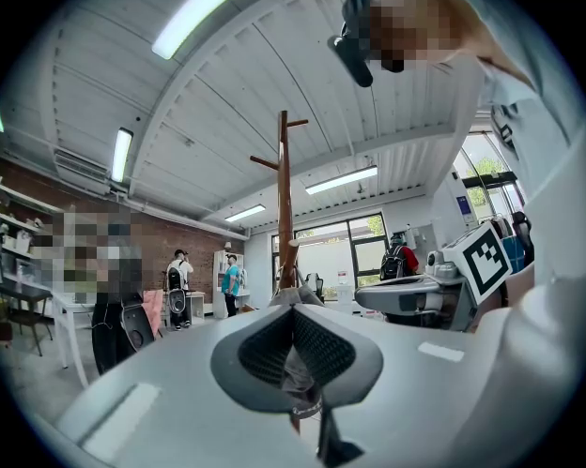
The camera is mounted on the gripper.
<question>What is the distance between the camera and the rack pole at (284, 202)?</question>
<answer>approximately 31.8 cm</answer>
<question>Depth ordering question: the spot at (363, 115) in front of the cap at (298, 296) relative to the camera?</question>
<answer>no</answer>
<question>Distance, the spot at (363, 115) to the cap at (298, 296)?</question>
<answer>approximately 218.1 cm</answer>
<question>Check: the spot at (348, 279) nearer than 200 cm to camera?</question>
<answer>no</answer>
